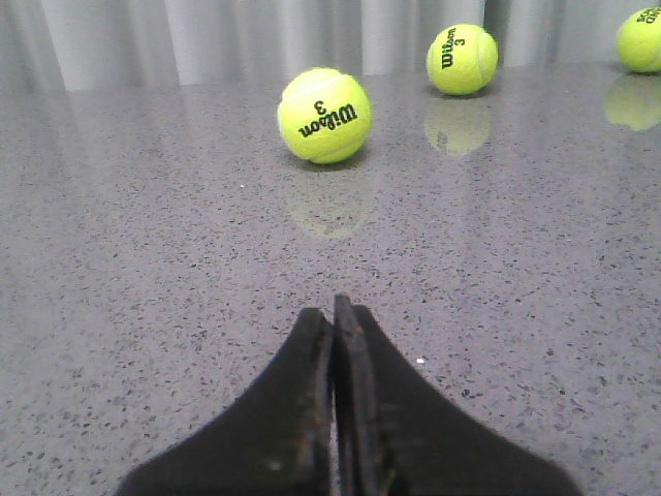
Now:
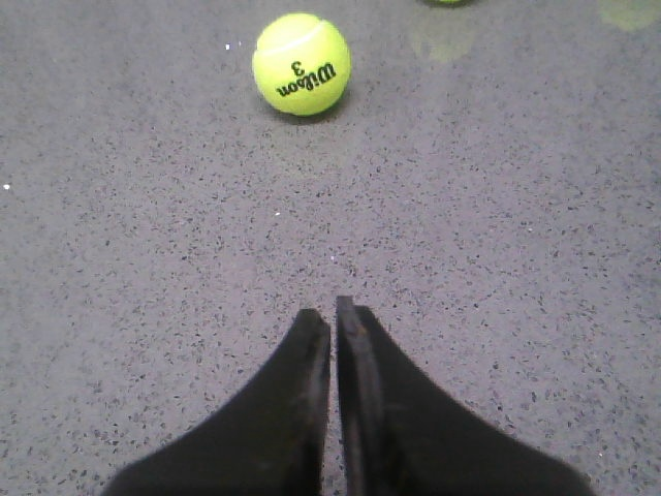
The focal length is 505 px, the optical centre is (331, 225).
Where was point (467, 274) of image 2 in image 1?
[504, 275]
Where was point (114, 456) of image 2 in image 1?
[81, 438]
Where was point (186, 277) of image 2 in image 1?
[194, 280]
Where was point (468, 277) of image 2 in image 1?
[506, 277]
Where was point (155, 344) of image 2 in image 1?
[151, 335]
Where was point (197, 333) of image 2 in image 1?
[200, 325]
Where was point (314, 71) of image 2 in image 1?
[336, 111]
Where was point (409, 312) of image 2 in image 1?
[441, 306]
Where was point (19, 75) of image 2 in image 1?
[58, 147]
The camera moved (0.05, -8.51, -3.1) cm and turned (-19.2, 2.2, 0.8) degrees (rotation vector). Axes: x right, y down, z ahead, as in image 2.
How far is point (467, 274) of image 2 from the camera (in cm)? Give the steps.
In image 1: (504, 275)
Lens distortion: small
Corrected for the turn = (504, 275) rotated by (19.2, -2.2, -0.8) degrees = (486, 101)
Parallax in y = 101 - 274 = -173 px
Pixels from centre = 101 - 225 = -124 px
Depth = (focal length · move down - pixels from centre · move ahead) / parallax = (505 · (-8.51) - (-124) · (-3.1)) / (-173) = (-4297.55 - 384.4) / (-173) = -4681.95 / (-173) = 27.1 cm
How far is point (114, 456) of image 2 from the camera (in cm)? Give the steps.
In image 1: (81, 438)
Lens distortion: small
Corrected for the turn = (81, 438) rotated by (19.2, -2.2, -0.8) degrees = (79, 263)
Parallax in y = 263 - 456 = -193 px
Pixels from centre = 263 - 225 = 38 px
Depth = (focal length · move down - pixels from centre · move ahead) / parallax = (505 · (-8.51) - 38 · (-3.1)) / (-193) = (-4297.55 - (-117.8)) / (-193) = -4179.75 / (-193) = 21.7 cm
